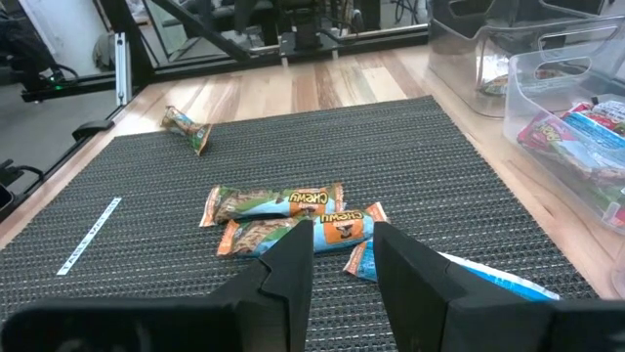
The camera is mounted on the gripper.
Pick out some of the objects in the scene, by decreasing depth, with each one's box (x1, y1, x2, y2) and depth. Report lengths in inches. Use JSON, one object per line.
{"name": "colorful snack package", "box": [160, 106, 212, 155], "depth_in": 17.7}
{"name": "clear plastic bin", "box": [430, 0, 597, 117], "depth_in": 14.6}
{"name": "clear plastic bin", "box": [504, 17, 625, 235], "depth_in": 13.5}
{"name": "colorful snack package", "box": [479, 68, 568, 97], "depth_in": 13.4}
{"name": "colorful snack package", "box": [562, 103, 593, 117], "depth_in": 13.4}
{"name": "white measuring strip", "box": [57, 198, 122, 276], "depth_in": 13.2}
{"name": "black woven placemat", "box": [0, 97, 595, 351], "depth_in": 12.4}
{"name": "colorful snack package", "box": [518, 112, 625, 185], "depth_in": 11.7}
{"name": "blue snack bar", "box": [562, 112, 625, 150], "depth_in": 11.5}
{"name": "colorful snack package", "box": [200, 183, 344, 227], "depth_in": 11.5}
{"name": "colorful snack package", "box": [217, 202, 388, 256], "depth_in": 9.6}
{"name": "colorful snack package", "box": [344, 240, 560, 301], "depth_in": 9.1}

